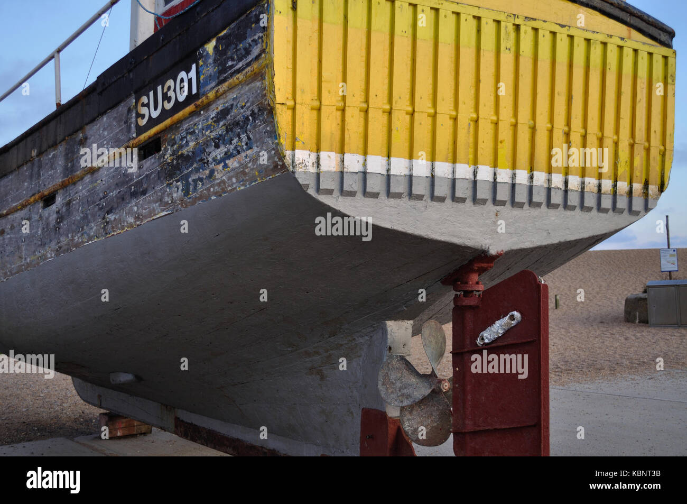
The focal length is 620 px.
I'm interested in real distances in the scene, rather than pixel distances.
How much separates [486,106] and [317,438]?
229cm

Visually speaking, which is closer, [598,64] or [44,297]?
[598,64]

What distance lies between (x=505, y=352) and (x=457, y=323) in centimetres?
33

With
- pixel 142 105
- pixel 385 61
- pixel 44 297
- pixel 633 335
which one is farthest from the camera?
pixel 633 335

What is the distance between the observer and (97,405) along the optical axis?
6414mm

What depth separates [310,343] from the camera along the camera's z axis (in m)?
3.91

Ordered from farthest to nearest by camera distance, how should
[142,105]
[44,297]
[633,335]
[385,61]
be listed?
1. [633,335]
2. [44,297]
3. [142,105]
4. [385,61]

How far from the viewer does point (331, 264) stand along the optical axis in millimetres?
3352

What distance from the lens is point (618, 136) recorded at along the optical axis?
362 centimetres

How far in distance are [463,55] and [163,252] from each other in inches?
77.9

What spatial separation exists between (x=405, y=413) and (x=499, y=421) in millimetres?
542

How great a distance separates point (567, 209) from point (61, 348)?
4.09 m

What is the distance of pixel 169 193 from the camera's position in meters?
3.49

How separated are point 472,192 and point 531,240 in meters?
0.49

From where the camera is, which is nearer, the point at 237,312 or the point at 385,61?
the point at 385,61

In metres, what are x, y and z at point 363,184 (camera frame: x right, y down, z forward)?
(0.10, -0.32, 3.00)

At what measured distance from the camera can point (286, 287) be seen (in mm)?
3523

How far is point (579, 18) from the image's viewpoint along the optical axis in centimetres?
359

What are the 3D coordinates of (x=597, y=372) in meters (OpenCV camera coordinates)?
(4.46, 2.11, 10.96)

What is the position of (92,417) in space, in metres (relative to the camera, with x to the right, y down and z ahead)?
(-3.27, 2.14, 8.12)

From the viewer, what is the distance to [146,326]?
425cm

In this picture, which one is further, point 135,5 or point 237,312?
point 135,5

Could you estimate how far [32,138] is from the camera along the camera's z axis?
16.0ft
